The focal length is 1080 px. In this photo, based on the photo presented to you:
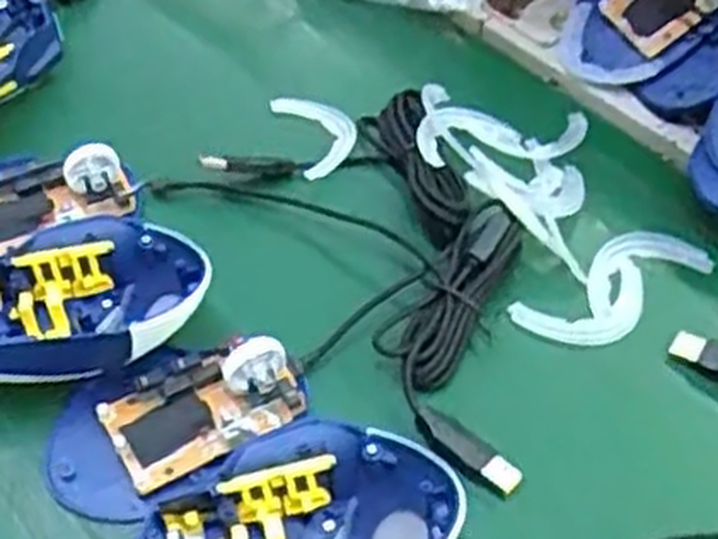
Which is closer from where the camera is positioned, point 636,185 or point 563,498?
point 563,498

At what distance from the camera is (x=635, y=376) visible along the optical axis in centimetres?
47.2

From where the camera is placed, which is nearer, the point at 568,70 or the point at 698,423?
the point at 698,423

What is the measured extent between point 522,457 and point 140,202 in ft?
0.717

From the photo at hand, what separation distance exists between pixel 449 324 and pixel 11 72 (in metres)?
0.270

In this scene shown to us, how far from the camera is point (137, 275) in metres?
0.475

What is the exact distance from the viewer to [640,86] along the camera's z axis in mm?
565

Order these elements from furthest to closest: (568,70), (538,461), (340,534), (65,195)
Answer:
(568,70) > (65,195) > (538,461) > (340,534)

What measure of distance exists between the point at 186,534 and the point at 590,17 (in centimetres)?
34.9

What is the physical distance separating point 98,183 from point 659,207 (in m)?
0.269

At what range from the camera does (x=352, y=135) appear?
0.546 metres

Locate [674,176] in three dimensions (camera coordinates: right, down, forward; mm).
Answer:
(154, -46, 541)

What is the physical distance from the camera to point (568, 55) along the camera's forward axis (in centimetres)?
58.3

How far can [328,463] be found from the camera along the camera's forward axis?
1.320 feet

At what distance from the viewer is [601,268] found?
50.0cm

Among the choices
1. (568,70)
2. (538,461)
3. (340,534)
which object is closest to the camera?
(340,534)

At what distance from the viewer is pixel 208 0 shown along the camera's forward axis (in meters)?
0.638

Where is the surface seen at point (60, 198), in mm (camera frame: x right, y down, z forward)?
(-144, -34, 510)

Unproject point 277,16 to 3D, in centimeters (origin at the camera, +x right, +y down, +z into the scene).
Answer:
(-4.9, -15.1, 63.8)

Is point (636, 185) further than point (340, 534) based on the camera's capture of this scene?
Yes

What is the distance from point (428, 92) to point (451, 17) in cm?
6.2

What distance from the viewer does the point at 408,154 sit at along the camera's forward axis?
0.525 metres

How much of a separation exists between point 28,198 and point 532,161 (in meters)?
0.247
